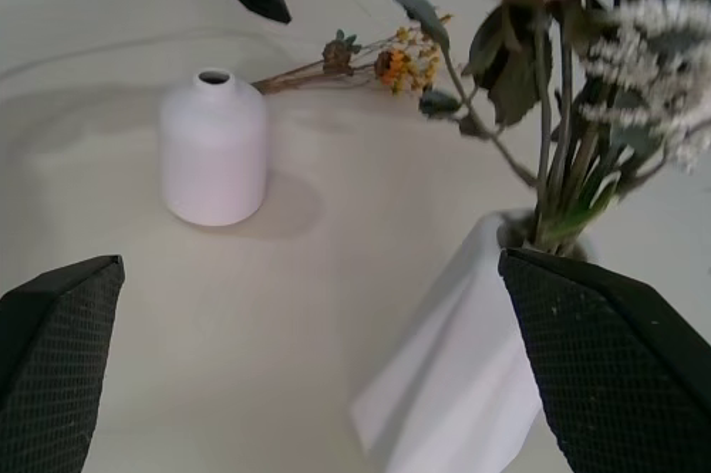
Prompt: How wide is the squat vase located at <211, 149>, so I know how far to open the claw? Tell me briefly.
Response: Looks like 0.071 meters.

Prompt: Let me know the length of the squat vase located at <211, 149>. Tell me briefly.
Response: Somewhere around 0.104 meters.

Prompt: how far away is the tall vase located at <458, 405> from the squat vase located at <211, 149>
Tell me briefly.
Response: About 0.204 meters, straight-line.

